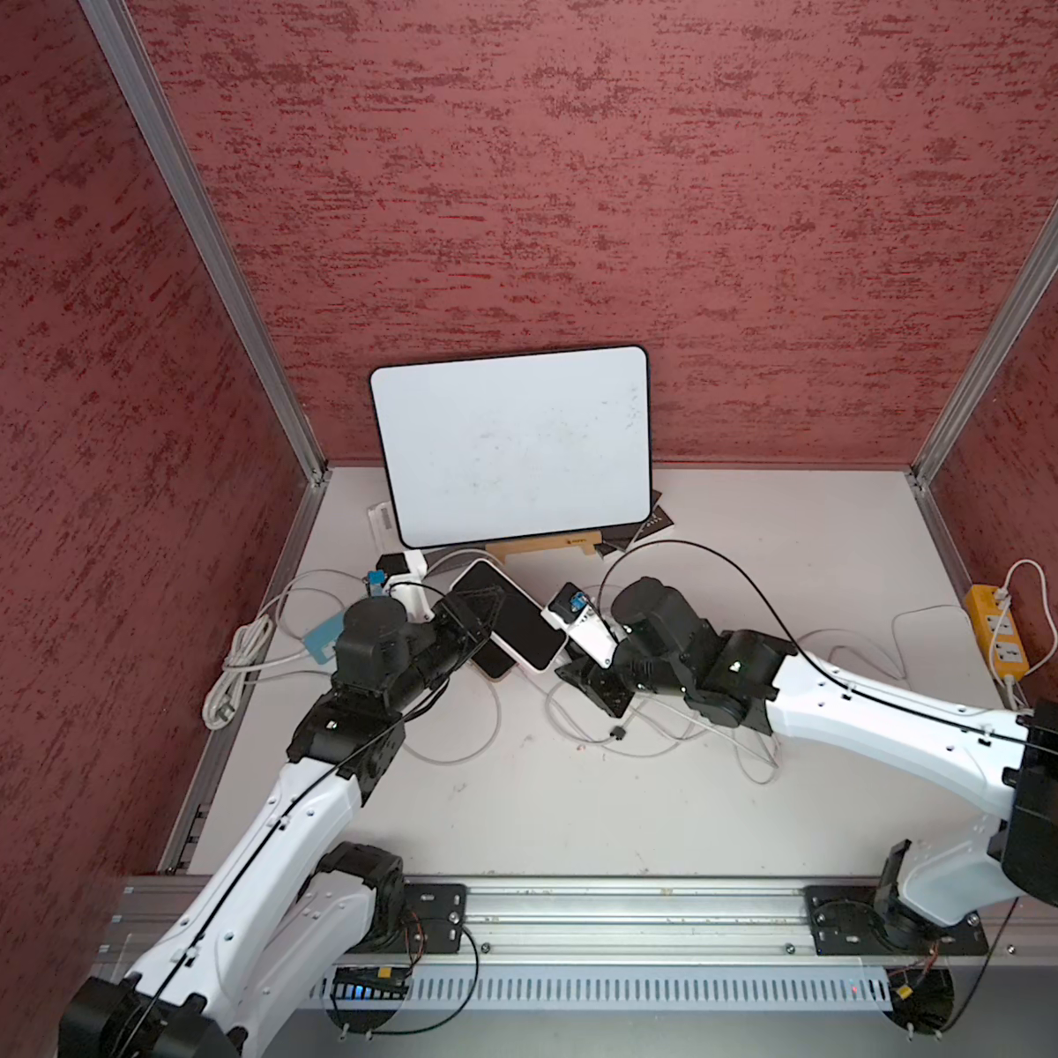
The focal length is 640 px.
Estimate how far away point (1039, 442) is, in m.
0.967
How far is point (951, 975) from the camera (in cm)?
72.5
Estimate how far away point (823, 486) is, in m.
1.236
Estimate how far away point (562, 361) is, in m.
0.948
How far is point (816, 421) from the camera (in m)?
1.194
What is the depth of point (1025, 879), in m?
0.460
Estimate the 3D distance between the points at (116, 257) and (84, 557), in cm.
35.3
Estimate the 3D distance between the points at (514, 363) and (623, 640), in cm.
46.2
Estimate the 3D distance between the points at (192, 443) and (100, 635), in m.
0.292
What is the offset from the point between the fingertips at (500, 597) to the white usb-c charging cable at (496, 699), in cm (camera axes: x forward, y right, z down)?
15.8, -2.8, 16.8
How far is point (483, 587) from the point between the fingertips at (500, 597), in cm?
2.6
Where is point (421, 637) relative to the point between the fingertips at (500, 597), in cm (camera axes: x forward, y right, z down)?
-10.3, -6.8, 3.1
